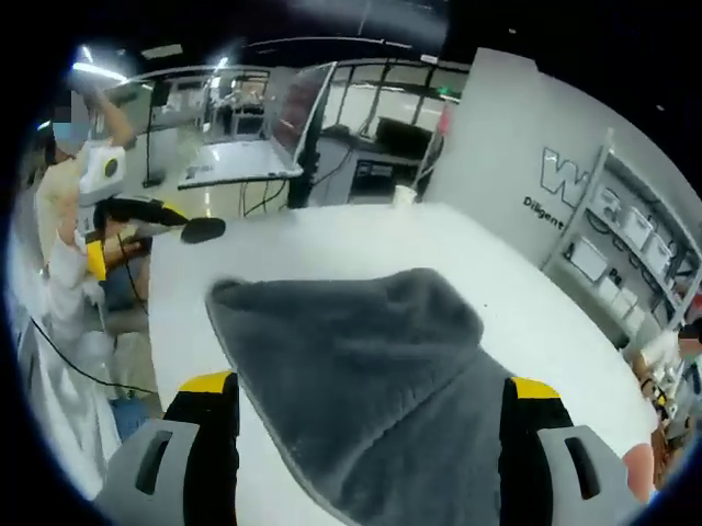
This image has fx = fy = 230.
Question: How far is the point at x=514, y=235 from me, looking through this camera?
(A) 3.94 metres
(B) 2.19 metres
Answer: (B) 2.19 metres

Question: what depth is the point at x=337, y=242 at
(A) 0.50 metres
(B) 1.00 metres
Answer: (A) 0.50 metres

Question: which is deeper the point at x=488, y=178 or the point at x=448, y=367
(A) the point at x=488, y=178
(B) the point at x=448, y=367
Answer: (A) the point at x=488, y=178

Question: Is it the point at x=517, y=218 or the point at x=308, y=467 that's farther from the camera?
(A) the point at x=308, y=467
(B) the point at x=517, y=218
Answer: (B) the point at x=517, y=218

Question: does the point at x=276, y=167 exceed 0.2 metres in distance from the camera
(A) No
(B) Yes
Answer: (B) Yes

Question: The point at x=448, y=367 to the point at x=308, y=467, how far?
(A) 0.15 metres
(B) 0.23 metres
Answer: (B) 0.23 metres

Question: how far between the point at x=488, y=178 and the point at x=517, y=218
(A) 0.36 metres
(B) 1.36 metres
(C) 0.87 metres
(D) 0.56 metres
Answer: (D) 0.56 metres

